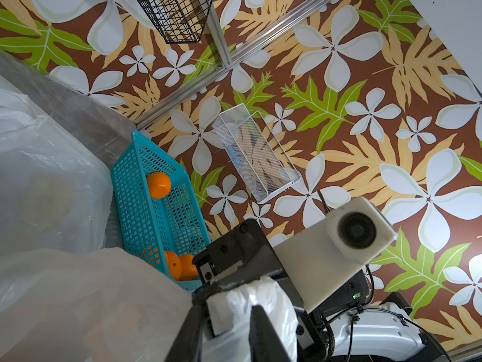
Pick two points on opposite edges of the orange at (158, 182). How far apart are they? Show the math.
Physical size ≈ 7.0 cm
Endpoints: (156, 172), (162, 197)
Size in pixels = √((162 - 156)² + (197 - 172)²) = 26 px
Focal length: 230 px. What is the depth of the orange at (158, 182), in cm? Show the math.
Depth = focal length × physical size / size in pixels = 230 × 7.0 / 26 = 61.9 cm
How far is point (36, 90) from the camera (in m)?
0.460
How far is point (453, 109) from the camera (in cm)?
64.0
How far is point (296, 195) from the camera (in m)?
0.732
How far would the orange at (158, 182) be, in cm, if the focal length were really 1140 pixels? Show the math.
Depth = focal length × physical size / size in pixels = 1140 × 7.0 / 26 = 306.9 cm
